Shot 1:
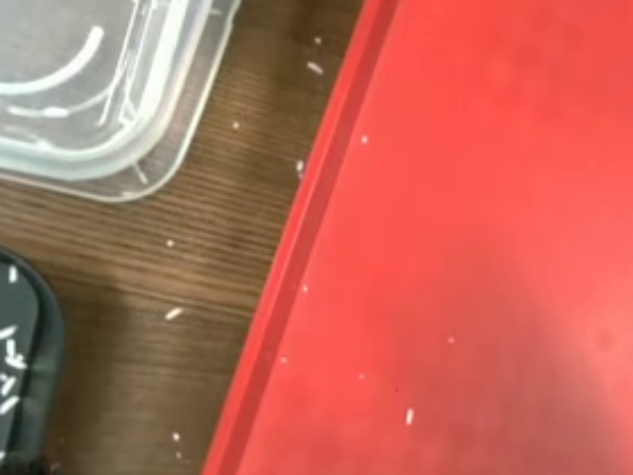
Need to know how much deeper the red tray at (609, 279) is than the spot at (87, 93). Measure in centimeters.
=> 5.8 centimetres
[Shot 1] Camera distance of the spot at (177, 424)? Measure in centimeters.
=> 26.2 centimetres
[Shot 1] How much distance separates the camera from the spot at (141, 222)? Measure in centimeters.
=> 25.4 centimetres
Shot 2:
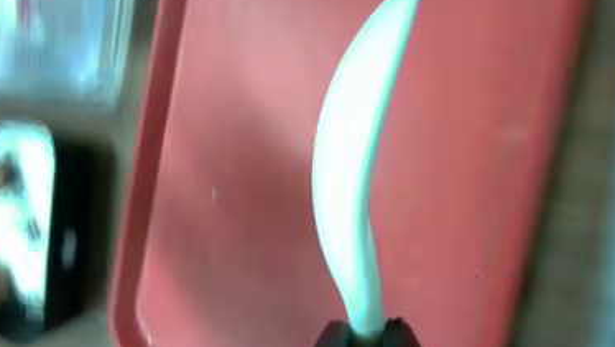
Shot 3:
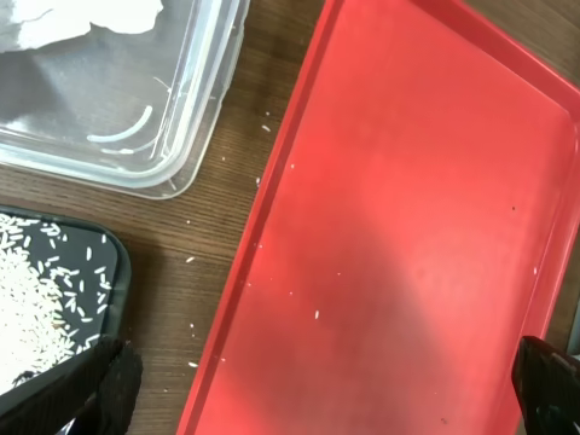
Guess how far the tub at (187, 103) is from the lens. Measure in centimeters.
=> 24.1 centimetres
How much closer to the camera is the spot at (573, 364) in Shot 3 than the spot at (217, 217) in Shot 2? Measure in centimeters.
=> 34.8 centimetres
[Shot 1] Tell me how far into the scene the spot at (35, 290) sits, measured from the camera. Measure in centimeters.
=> 24.5 centimetres
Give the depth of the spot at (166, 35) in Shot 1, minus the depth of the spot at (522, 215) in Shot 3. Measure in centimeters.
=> -9.3 centimetres
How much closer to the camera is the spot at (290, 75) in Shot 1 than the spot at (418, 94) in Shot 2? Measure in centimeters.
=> 7.8 centimetres
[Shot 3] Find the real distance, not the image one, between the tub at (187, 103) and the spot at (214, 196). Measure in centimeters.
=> 5.8 centimetres
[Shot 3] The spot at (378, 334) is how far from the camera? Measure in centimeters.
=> 30.0 centimetres
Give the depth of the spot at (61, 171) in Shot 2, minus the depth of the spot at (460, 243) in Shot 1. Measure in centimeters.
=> 18.6 centimetres
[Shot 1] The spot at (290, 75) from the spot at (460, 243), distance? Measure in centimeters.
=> 8.9 centimetres
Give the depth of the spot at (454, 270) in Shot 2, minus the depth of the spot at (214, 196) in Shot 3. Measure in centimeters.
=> 7.5 centimetres
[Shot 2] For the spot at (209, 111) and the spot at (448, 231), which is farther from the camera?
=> The spot at (209, 111)
